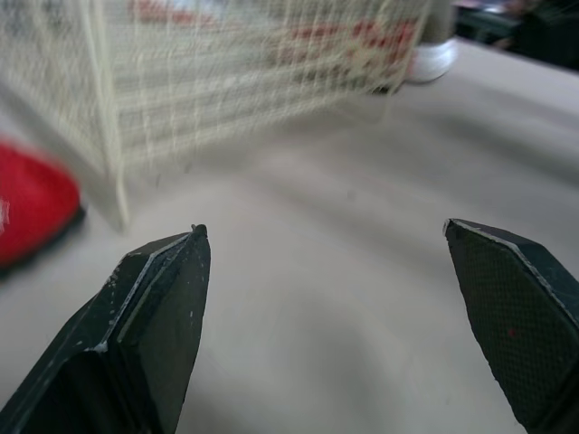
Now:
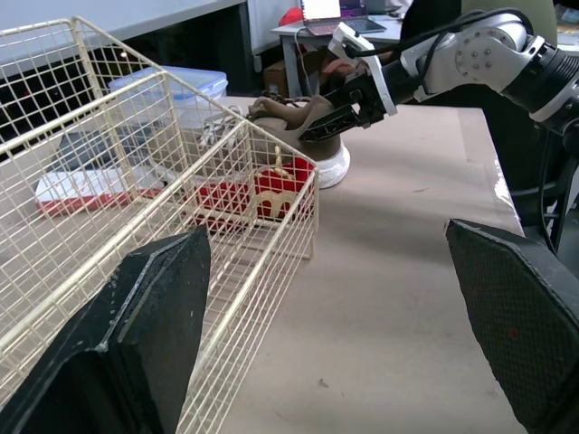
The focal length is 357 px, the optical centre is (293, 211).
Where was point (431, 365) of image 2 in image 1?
[473, 220]
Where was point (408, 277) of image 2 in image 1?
[471, 158]
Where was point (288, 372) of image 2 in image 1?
[307, 169]
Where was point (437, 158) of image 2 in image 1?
[539, 101]
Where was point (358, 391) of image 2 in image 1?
[379, 207]
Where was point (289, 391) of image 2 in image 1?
[302, 181]
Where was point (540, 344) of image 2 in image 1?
on the gripper
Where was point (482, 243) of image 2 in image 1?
on the gripper
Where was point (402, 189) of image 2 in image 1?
[489, 106]
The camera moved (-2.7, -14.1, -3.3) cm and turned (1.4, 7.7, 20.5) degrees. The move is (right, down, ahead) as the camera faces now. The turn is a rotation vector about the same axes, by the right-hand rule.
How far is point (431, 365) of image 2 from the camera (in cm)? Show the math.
In image 1: (473, 220)
Lens distortion: small
Without the rotation = (473, 220) rotated by (-1.4, -7.7, -20.5) degrees = (411, 176)
Shift in y = 176 - 365 = -189 px
Pixels from centre = 176 - 211 = -35 px
Depth = (focal length * move down - pixels from centre * move ahead) / shift = (357 * (-14.1) - (-35) * (-3.3)) / (-189) = (-5033.7 - 115.5) / (-189) = -5149.2 / (-189) = 27.2 cm
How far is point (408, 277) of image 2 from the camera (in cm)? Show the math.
In image 1: (471, 158)
Lens distortion: small
Without the rotation = (471, 158) rotated by (-1.4, -7.7, -20.5) degrees = (389, 122)
Shift in y = 122 - 277 = -155 px
Pixels from centre = 122 - 211 = -89 px
Depth = (focal length * move down - pixels from centre * move ahead) / shift = (357 * (-14.1) - (-89) * (-3.3)) / (-155) = (-5033.7 - 293.7) / (-155) = -5327.4 / (-155) = 34.4 cm
